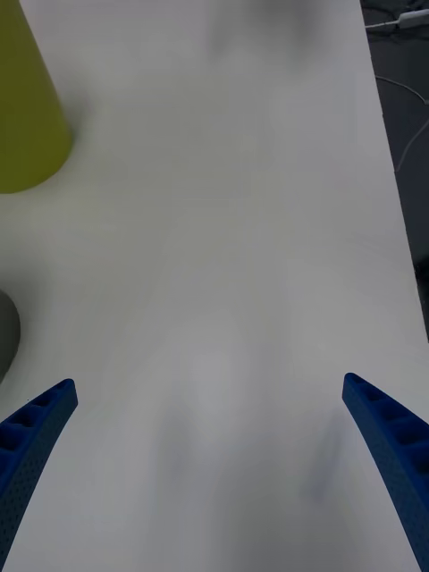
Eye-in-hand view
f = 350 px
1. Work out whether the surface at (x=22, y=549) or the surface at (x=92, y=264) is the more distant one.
surface at (x=92, y=264)
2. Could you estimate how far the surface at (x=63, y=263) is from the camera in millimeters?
414
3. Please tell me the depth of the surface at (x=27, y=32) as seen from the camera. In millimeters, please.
360
